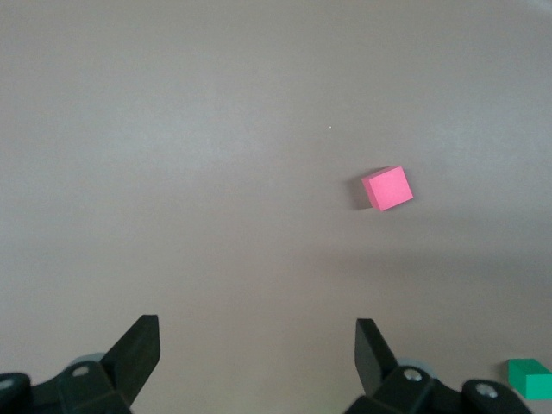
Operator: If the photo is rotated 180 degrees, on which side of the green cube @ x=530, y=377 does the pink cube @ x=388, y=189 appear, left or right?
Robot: right
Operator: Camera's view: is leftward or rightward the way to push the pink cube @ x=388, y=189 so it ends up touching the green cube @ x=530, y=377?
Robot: rightward
